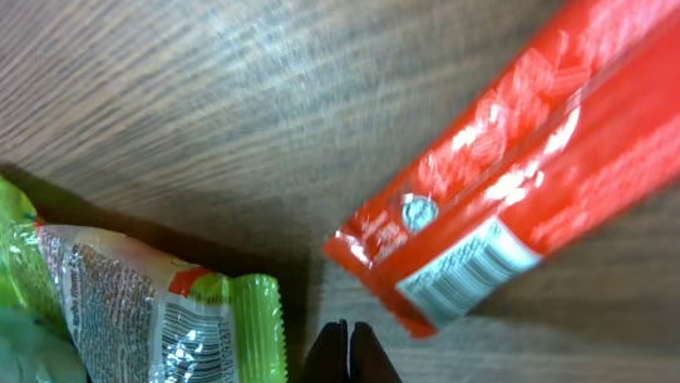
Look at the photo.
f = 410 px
the depth at the spot at pixel [442, 376]? Report lengths in centimetres.

10 centimetres

Find the red stick pack and give the pixel.

[540, 156]

Which has the lower depth value, the spot at pixel [606, 281] or the spot at pixel [348, 225]?

The spot at pixel [606, 281]

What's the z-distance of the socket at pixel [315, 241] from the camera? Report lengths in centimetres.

Not visible

Find the green snack bag. Give the pixel, then the depth in centimetres.

[139, 307], 11 centimetres

